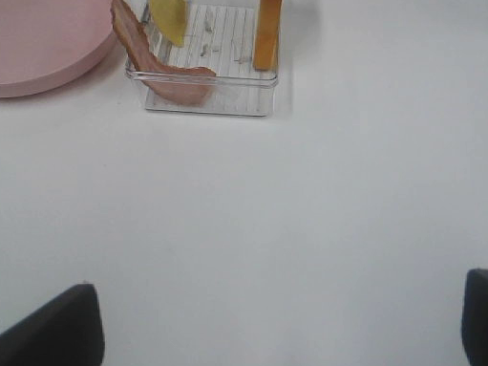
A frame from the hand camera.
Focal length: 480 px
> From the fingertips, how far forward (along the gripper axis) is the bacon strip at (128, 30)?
Approximately 33.2 cm.
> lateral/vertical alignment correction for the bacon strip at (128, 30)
11.9 cm to the left / 4.9 cm up.
